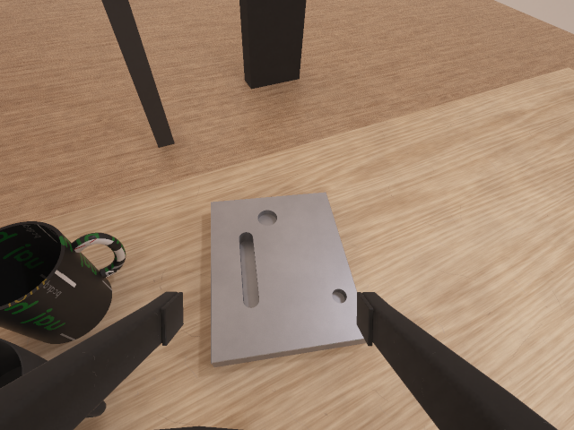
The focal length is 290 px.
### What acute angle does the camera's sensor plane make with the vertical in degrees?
approximately 53°

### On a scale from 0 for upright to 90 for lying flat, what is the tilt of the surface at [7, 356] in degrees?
approximately 5°

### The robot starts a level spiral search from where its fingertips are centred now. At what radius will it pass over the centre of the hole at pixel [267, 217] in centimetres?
approximately 14.2cm

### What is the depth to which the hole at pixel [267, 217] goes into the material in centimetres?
approximately 0.8cm

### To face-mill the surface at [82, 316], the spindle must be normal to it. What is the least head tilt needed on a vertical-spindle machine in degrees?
approximately 89°

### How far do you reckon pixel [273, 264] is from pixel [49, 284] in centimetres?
approximately 18.2cm

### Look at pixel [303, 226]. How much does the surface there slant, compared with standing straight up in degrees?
approximately 90°

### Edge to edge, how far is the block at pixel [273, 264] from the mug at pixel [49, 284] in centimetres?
approximately 8.0cm

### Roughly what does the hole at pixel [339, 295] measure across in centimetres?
approximately 1.5cm

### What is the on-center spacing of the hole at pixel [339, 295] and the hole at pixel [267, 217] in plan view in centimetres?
approximately 11.9cm

